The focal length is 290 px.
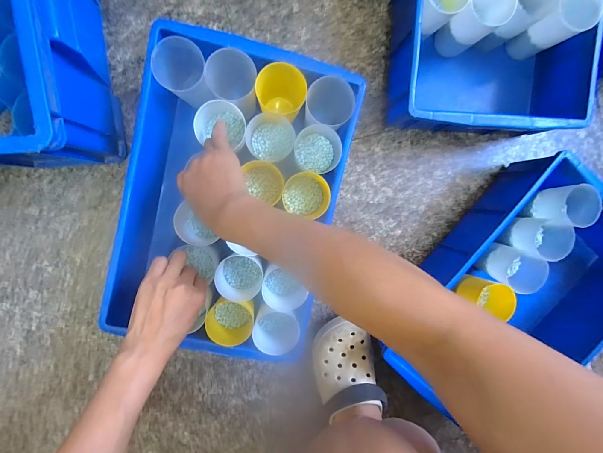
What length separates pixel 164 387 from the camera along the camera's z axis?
49.9cm

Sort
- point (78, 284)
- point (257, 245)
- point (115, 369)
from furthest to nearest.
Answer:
point (78, 284) > point (115, 369) > point (257, 245)

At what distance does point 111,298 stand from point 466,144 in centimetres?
60.9

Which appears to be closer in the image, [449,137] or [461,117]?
[461,117]

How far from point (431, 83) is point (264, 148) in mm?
334

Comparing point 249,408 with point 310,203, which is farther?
point 249,408

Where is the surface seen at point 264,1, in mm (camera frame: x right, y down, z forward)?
(-60, -362, 468)

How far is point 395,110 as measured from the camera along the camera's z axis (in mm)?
494

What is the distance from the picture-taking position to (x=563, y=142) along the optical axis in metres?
0.535

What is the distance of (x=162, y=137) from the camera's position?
0.425 meters

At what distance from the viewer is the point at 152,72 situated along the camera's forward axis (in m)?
0.356

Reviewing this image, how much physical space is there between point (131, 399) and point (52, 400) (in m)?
0.343

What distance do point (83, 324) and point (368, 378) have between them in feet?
1.549

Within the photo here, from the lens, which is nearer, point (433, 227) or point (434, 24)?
point (434, 24)

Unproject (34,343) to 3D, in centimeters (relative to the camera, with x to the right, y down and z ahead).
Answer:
(-43.1, 18.9, 46.8)

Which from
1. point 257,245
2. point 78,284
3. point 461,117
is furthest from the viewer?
point 78,284

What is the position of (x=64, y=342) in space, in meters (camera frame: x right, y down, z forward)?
(-0.385, 0.188, 0.471)

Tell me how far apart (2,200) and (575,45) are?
912mm

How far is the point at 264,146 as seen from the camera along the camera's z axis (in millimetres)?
412

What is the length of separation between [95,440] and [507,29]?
2.310 feet

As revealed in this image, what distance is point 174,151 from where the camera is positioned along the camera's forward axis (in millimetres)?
473

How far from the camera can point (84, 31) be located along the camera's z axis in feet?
1.224

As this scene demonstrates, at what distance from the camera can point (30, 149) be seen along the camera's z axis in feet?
0.971
